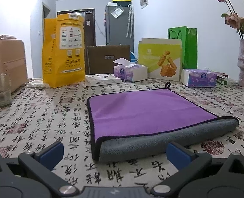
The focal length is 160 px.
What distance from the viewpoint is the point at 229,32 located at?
32.29 inches

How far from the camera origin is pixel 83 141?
0.272 metres

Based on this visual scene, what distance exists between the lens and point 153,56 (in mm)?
745

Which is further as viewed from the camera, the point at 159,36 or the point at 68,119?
the point at 159,36

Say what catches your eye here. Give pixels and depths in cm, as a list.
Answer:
- green bag (185, 45): 73.3 cm
- towel (144, 113): 37.4 cm
- suitcase (6, 61): 50.0 cm
- yellow bag (63, 52): 60.6 cm
- green-yellow box (159, 58): 73.2 cm
- patterned tablecloth (41, 123): 33.0 cm

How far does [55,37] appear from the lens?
0.589m

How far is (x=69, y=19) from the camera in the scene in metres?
0.575

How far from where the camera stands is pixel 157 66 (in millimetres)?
751

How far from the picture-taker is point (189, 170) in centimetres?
7.2

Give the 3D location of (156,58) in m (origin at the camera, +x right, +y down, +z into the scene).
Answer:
(0.162, -0.193, 0.741)

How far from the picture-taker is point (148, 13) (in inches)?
88.81

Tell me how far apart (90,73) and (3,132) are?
3.948 feet

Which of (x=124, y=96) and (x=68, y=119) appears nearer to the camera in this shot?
(x=68, y=119)

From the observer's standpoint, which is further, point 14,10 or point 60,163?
point 14,10

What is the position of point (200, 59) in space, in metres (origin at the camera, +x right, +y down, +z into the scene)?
(0.658, -0.329, 1.210)

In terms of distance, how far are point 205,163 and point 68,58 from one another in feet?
2.123

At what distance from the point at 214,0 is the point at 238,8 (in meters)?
0.261

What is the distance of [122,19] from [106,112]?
10.530 feet
